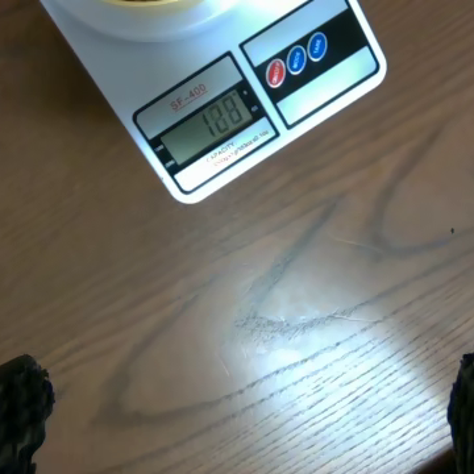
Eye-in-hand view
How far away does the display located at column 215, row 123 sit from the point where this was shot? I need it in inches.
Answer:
9.8 inches
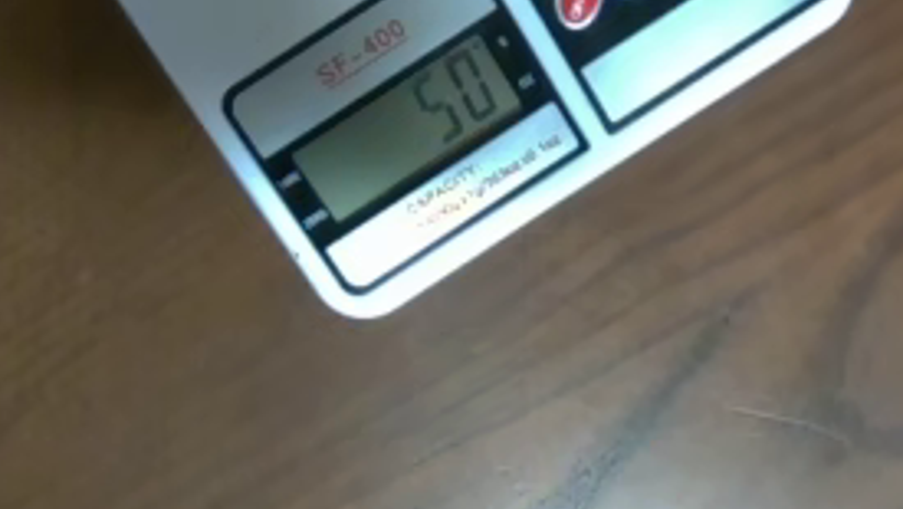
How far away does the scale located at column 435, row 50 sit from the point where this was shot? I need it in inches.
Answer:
9.7 inches
